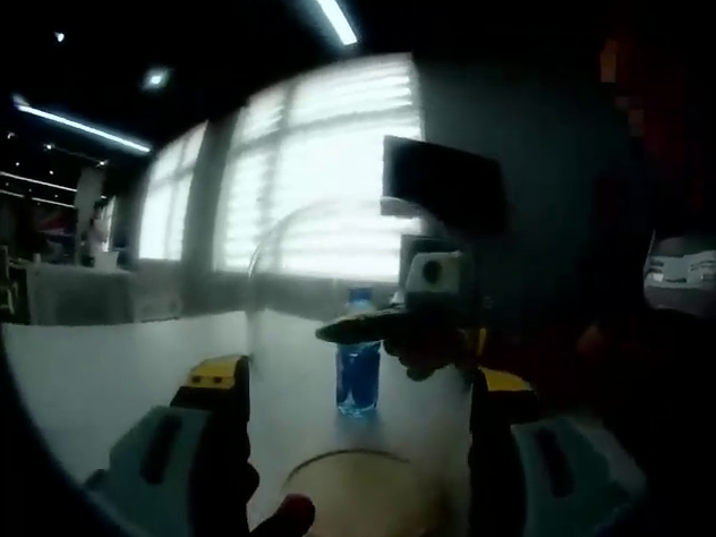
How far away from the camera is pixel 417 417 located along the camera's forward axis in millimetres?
324

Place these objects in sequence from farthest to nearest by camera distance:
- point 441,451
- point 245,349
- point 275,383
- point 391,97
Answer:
point 391,97 → point 245,349 → point 275,383 → point 441,451

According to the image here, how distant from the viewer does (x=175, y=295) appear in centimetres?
170.7

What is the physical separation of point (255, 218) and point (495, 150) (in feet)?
5.75

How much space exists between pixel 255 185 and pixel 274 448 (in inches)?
76.33

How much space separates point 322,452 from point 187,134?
388.8cm

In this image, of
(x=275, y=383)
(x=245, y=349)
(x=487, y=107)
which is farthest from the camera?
(x=487, y=107)

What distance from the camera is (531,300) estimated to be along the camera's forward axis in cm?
95.5

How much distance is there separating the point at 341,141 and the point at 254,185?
812 mm

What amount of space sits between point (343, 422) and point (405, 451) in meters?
0.11

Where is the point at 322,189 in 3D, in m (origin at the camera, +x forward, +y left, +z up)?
(1.568, 0.246, 0.537)

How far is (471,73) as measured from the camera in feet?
3.79

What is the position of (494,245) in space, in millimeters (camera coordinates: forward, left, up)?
(1057, -681, 112)

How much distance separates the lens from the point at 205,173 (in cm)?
204.9

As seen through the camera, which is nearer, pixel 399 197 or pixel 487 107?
pixel 399 197

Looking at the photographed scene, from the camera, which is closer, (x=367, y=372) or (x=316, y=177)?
(x=367, y=372)

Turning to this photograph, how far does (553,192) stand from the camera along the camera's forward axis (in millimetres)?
926

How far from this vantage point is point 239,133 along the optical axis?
1.93 m

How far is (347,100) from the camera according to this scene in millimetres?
1549

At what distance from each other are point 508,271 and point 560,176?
66.4 centimetres

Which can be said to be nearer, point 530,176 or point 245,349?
point 245,349

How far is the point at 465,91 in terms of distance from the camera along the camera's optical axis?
1183 millimetres

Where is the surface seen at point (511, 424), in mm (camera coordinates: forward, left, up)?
(53, -49, -51)
